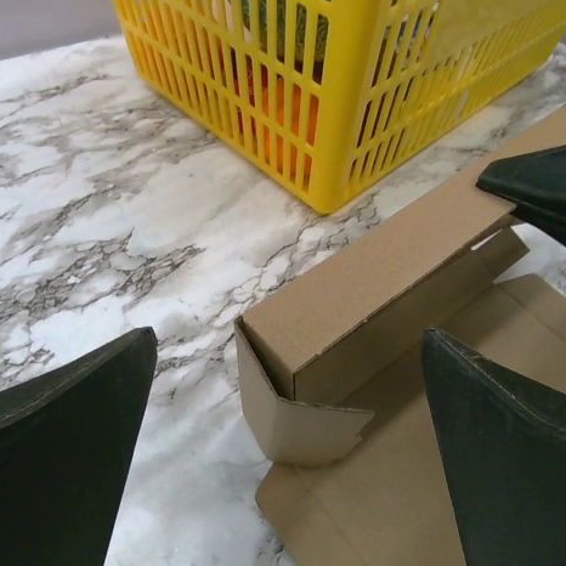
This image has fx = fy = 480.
| end effector lateral offset to the box seen at (354, 490) | 3.2 cm to the right |
| the yellow basket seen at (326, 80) left or right of hand | right |
